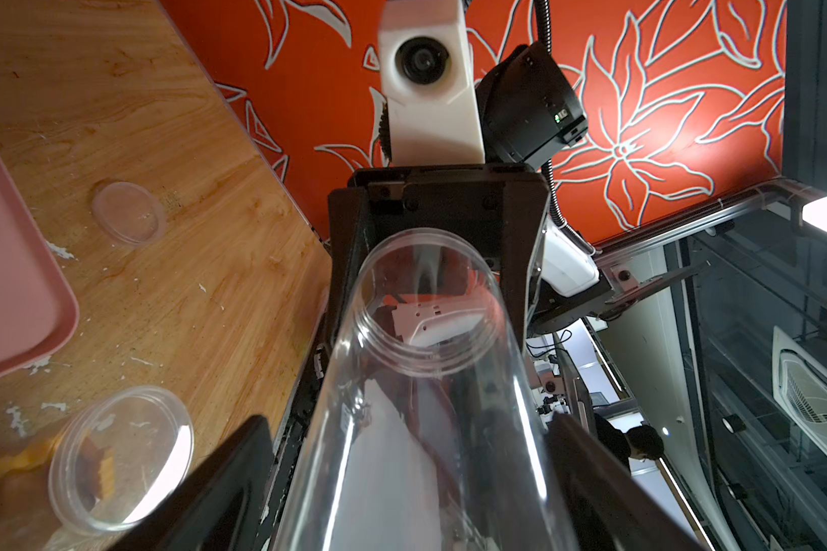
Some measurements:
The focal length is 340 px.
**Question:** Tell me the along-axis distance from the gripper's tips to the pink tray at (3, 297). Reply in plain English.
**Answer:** That'd be 13.9 centimeters.

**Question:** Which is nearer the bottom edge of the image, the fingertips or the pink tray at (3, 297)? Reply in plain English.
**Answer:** The fingertips are nearer the bottom of the image than the pink tray at (3, 297).

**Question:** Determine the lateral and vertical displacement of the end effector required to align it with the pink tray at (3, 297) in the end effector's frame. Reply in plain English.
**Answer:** It's 29.2 centimeters left and 5.9 centimeters down.

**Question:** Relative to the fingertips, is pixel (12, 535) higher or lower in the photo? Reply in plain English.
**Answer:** In the photo, pixel (12, 535) appears lower than the fingertips.

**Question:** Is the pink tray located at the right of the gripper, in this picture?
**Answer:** no

